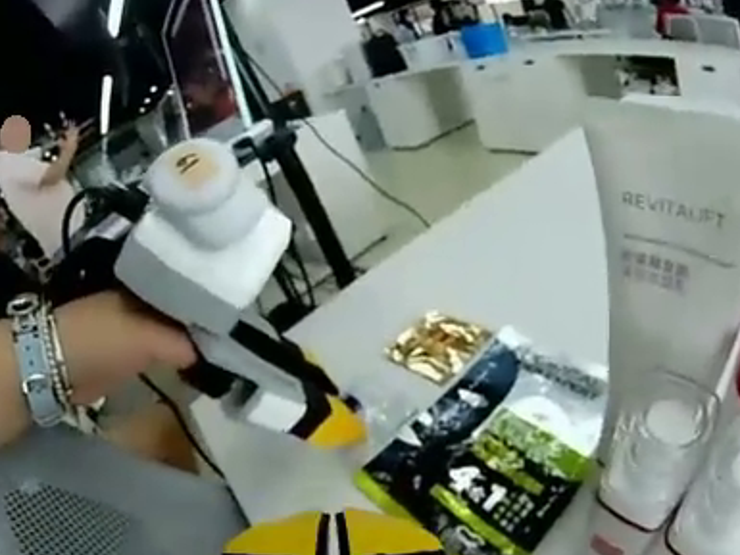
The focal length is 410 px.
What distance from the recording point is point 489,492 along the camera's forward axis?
193 millimetres

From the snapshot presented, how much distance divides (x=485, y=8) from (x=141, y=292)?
5366 mm

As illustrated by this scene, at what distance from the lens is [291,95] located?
158.76 inches

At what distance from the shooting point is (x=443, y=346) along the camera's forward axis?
311 millimetres

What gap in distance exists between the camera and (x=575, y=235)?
14.87 inches

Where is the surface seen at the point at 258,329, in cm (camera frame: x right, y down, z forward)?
(-6.9, 3.1, 24.4)

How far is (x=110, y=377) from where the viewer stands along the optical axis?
0.542ft

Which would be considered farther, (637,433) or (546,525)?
(546,525)

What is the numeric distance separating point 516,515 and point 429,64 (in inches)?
136.08

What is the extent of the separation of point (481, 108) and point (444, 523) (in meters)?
2.997

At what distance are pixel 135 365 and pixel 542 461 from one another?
0.222 meters

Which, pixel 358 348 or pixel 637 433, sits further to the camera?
pixel 358 348

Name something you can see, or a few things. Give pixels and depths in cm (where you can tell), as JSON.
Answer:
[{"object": "bracelet", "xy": [33, 361]}, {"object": "gold foil sachet", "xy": [437, 344], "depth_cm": 31.5}, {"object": "white tube", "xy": [679, 265], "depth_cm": 9.0}, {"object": "dark sachet", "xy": [494, 448], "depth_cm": 21.5}]

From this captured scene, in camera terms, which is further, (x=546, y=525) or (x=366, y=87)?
(x=366, y=87)

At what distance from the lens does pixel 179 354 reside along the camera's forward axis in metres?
0.175

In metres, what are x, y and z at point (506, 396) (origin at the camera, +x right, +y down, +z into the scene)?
(0.089, 0.074, 0.243)

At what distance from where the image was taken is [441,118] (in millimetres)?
3515

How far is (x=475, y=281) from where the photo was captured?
37.0cm
